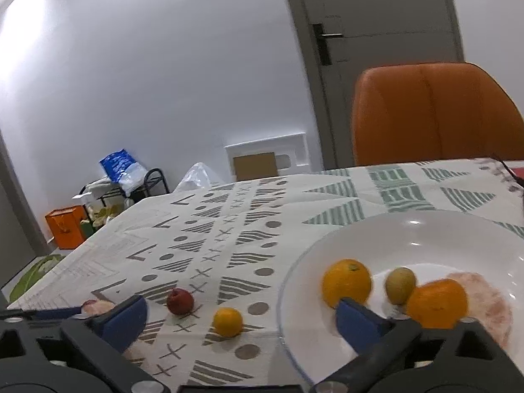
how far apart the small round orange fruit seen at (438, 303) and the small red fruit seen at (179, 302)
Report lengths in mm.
214

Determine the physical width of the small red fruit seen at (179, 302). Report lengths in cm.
2.5

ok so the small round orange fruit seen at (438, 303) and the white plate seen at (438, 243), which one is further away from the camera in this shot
white plate

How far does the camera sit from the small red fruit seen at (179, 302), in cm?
27.8

